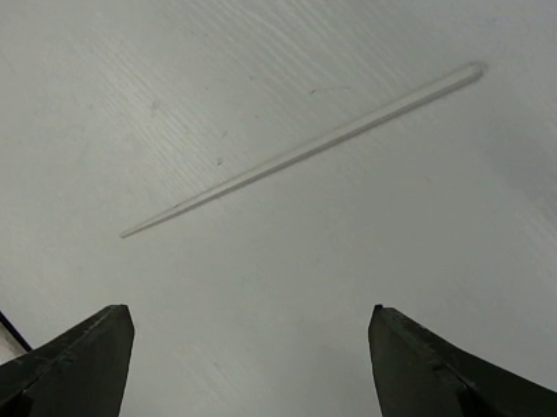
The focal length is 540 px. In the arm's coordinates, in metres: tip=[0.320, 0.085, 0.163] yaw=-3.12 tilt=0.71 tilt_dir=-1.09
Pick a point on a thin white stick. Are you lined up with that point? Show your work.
Thin white stick: pixel (463, 77)
Going straight down, the gripper lands at: (355, 215)
Error right in the image: about 0.050 m
Error up in the image: about 0.071 m
Image right, in the arm's axes = (cos(yaw), sin(yaw)) = (cos(-3.12), sin(-3.12)) = (-1.000, -0.022)
Image up, in the arm's axes = (-sin(yaw), cos(yaw)) = (0.022, -1.000)
Move = error right * image right + error up * image up = 0.050 * (-1.000, -0.022) + 0.071 * (0.022, -1.000) = (-0.048, -0.072) m
Goal = tip + move = (0.320, 0.085) + (-0.048, -0.072) = (0.272, 0.013) m
Length of the move = sqrt((-0.048)^2 + (-0.072)^2) = 0.087 m
Lined up (within 0.02 m)? 0.087 >= 0.02, so no
